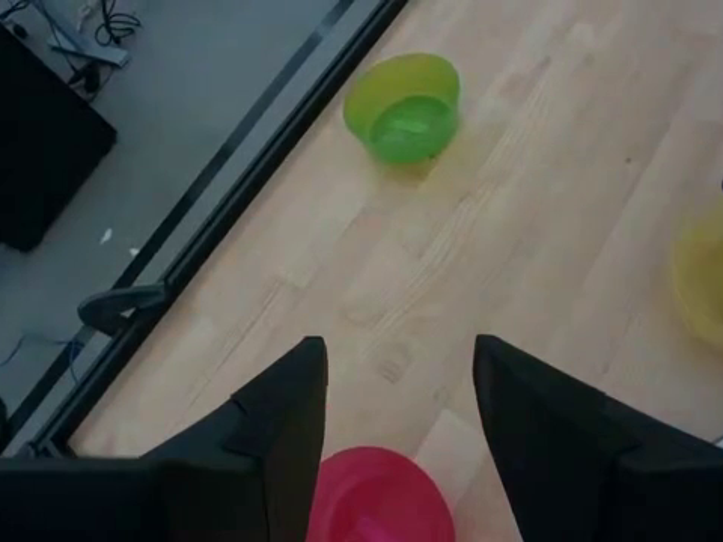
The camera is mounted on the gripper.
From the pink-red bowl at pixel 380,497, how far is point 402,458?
3.4 centimeters
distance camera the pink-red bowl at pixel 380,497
36.0 centimeters
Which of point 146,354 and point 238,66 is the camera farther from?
point 238,66
